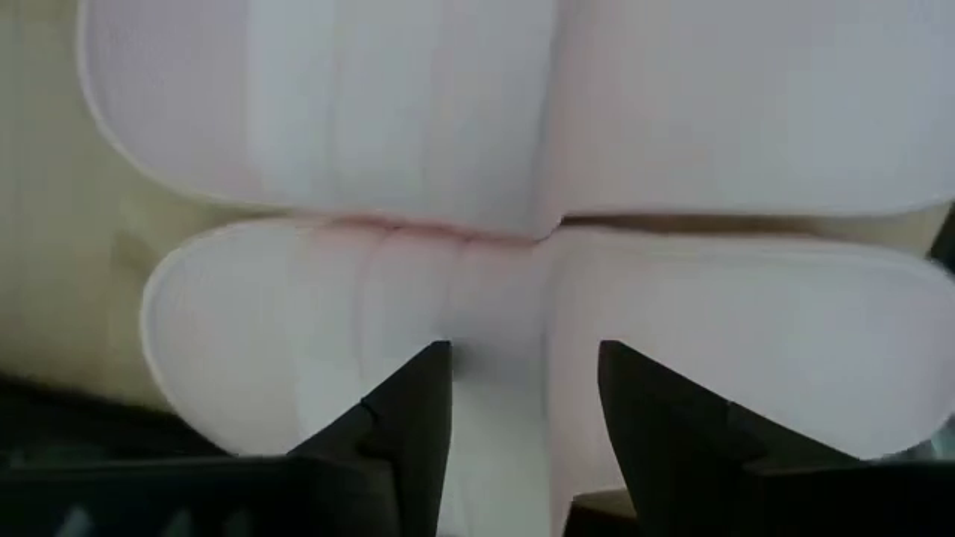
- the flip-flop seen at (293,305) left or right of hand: left
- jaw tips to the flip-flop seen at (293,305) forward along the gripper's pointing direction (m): 0.038
